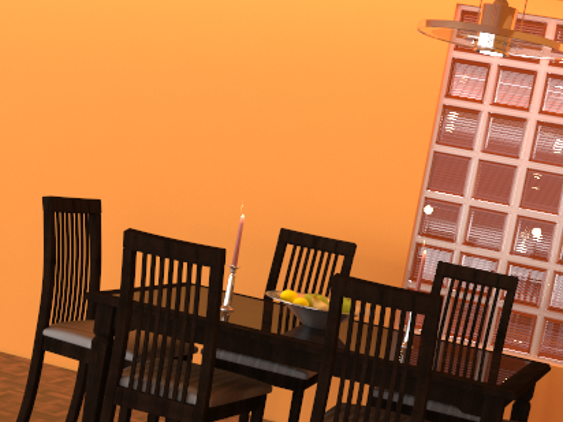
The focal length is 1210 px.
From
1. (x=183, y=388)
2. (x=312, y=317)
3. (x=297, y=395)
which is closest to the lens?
(x=183, y=388)

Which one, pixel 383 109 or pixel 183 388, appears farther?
pixel 383 109

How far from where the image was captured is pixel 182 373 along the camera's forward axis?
132 inches

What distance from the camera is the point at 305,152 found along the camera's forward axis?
4771 millimetres

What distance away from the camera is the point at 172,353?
125 inches

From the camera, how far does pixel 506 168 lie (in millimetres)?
4518

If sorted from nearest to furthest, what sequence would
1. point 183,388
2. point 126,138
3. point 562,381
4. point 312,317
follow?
point 183,388, point 312,317, point 562,381, point 126,138

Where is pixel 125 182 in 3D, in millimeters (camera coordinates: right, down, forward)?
(-637, -113, 5037)

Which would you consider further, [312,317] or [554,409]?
[554,409]

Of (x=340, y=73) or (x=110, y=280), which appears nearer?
(x=340, y=73)

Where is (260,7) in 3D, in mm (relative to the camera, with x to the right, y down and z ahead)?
(-79, -787, 4842)

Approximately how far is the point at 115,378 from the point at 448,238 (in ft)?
5.79

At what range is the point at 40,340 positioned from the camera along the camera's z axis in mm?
3793

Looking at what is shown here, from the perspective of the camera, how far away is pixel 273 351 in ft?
10.9

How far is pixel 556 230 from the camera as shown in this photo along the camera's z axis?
14.6 ft

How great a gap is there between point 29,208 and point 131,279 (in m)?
2.10

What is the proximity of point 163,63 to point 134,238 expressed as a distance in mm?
1939

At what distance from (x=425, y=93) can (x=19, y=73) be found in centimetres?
174

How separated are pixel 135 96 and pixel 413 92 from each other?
1155mm

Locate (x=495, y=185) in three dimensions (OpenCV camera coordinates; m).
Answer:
(0.80, -0.10, 4.53)

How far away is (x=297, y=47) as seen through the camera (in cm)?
479

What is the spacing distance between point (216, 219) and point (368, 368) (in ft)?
5.85

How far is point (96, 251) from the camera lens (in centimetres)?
402
